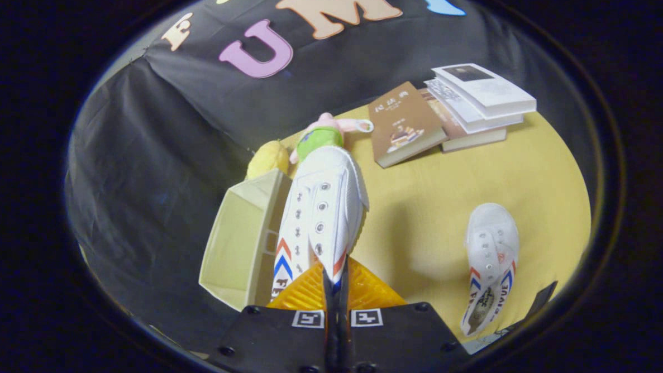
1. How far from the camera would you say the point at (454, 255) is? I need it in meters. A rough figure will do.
0.23
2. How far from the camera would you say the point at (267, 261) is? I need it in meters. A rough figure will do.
0.23
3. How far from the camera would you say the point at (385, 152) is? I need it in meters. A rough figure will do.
0.37
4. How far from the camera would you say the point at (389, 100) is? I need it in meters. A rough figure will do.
0.46
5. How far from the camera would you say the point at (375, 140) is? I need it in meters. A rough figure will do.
0.42
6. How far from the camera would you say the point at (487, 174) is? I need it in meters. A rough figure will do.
0.26
